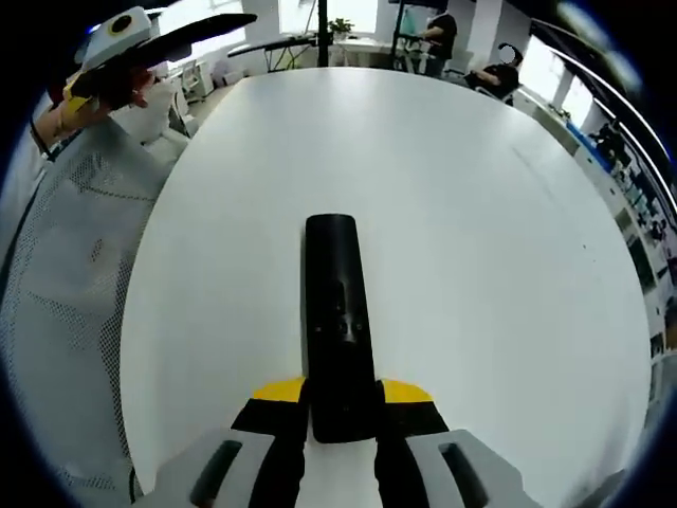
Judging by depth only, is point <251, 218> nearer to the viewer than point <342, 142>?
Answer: Yes.
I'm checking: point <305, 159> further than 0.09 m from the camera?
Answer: Yes.
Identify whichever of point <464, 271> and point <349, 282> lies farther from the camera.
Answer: Point <464, 271>.
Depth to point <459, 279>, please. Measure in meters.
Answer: 0.158 m.
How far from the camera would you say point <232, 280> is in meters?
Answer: 0.153 m.
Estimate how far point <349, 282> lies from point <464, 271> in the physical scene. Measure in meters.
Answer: 0.100 m.
